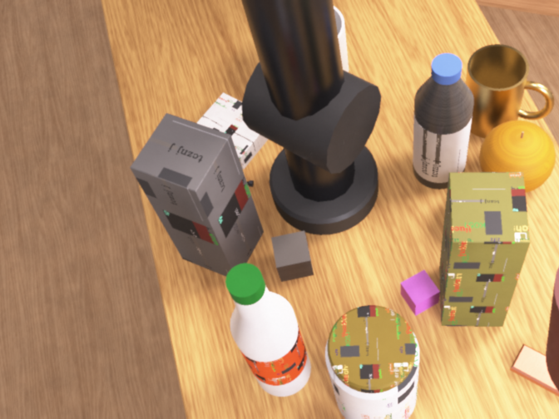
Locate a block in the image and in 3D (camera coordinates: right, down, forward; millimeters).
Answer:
(419,293), at (149, 89, 790)

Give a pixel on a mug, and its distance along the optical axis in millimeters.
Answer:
(500, 75), 901 millimeters

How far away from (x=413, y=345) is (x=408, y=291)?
15.7 cm

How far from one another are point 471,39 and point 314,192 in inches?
13.15

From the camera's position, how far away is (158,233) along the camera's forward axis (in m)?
0.91

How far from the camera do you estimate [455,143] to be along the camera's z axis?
2.639 feet

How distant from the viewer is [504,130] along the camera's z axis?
2.709 ft

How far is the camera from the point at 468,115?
2.548 feet

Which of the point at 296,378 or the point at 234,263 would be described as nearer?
the point at 296,378

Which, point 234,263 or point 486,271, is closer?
point 486,271

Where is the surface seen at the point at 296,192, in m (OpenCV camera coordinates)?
(0.020, -0.020, 0.868)

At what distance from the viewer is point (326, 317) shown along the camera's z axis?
824mm

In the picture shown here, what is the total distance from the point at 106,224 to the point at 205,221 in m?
1.19

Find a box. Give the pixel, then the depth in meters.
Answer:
(200, 193), 0.699 meters

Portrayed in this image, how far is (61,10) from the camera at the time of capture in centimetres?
228.0

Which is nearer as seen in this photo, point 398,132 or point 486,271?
point 486,271

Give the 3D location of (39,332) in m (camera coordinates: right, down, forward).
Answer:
(-0.554, 0.286, 1.756)

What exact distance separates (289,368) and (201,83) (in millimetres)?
452

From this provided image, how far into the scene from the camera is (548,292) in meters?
0.80

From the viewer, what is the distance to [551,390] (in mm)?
741
